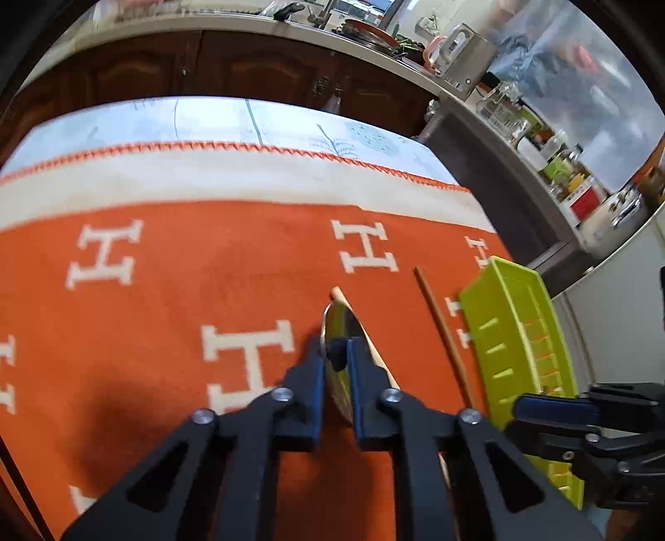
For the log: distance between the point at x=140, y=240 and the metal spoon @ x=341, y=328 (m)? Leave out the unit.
0.124

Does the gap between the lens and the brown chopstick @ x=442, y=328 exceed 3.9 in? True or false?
true

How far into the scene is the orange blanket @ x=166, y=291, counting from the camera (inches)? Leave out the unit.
4.4

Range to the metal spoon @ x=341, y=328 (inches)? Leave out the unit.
4.9

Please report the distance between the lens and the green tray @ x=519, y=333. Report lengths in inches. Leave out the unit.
5.3

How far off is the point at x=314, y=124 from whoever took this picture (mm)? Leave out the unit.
272

